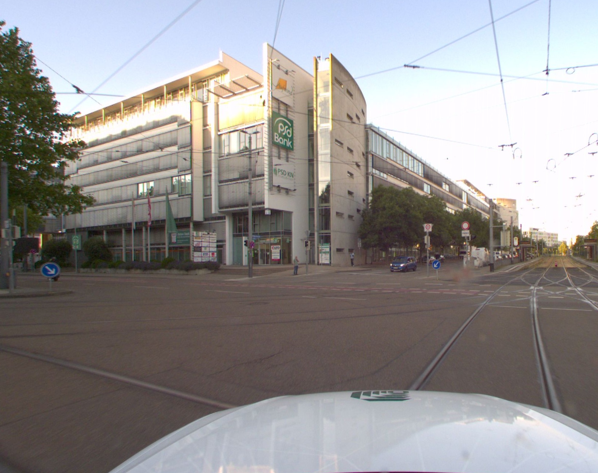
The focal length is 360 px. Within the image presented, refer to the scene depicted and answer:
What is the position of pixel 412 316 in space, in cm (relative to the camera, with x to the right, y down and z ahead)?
(304, 210, 898)

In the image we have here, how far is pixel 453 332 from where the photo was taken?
22.4ft

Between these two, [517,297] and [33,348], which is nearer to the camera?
[33,348]

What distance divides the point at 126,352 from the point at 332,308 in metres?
5.96

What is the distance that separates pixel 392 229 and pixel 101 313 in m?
34.3

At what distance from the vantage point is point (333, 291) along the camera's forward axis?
56.8 ft

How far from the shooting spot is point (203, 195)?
173 feet

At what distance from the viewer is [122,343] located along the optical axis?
25.2 feet

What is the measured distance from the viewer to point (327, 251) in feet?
138

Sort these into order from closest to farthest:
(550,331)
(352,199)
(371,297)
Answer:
(550,331)
(371,297)
(352,199)

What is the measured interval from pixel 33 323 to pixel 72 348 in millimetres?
4440

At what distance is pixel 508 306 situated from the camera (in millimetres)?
9978

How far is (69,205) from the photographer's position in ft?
89.5

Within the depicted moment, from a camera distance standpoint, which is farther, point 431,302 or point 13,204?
point 13,204

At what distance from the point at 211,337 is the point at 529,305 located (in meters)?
9.27

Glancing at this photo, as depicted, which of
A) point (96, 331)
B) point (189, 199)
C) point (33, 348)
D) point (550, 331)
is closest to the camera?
point (550, 331)

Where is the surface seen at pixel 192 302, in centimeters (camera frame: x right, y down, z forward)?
(-393, 255, 1489)

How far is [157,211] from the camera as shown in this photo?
55.9 metres

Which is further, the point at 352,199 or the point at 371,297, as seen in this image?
the point at 352,199

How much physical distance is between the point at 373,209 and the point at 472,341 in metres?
40.9

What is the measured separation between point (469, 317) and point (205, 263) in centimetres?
3264

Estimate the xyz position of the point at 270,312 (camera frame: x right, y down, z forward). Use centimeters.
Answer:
(-74, 225, 1102)

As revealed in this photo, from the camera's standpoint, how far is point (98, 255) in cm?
5078
